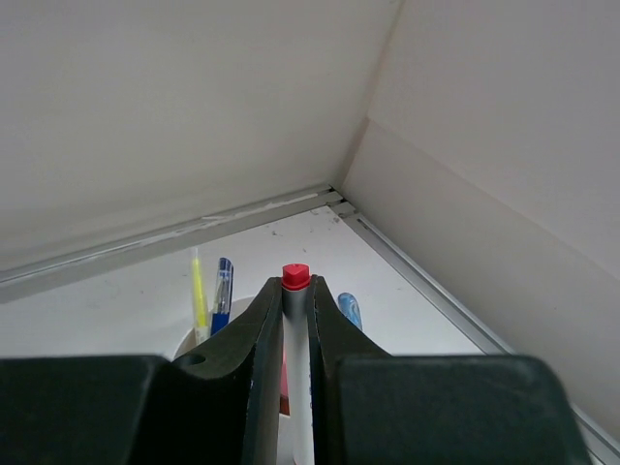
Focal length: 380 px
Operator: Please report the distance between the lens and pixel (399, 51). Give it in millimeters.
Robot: about 485 millimeters
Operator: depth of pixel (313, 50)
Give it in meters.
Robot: about 0.425 meters
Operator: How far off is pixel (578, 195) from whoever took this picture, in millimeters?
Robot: about 388 millimeters
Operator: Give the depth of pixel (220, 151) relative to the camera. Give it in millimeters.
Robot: about 439 millimeters
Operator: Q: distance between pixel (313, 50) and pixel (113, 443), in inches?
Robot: about 17.9 inches
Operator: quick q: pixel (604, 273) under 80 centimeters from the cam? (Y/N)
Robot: Y
